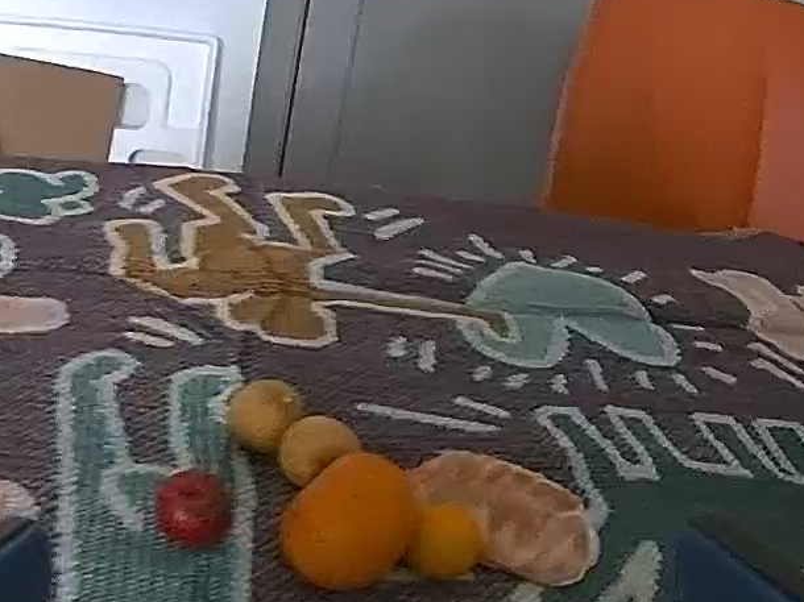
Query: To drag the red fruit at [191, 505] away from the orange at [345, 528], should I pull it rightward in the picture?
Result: no
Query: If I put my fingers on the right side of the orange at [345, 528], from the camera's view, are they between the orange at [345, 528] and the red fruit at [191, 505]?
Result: no
